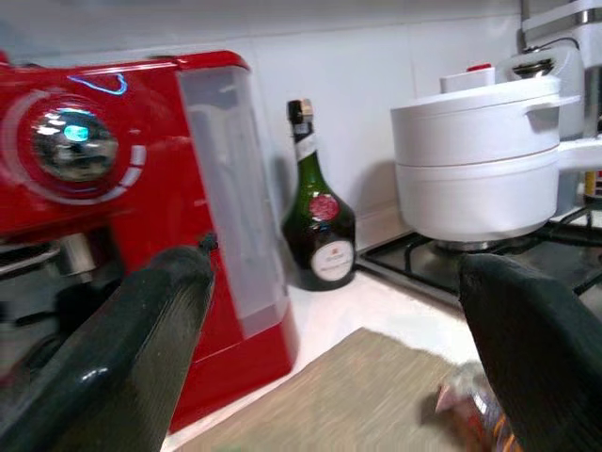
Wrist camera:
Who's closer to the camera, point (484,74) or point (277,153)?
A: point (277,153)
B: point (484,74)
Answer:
B
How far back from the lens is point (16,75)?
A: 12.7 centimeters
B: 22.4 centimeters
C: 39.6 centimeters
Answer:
B
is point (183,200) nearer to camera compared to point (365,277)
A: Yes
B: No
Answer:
A
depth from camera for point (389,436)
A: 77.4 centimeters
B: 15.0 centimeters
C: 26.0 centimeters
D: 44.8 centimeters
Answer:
C
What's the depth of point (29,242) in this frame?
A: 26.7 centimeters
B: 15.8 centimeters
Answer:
A
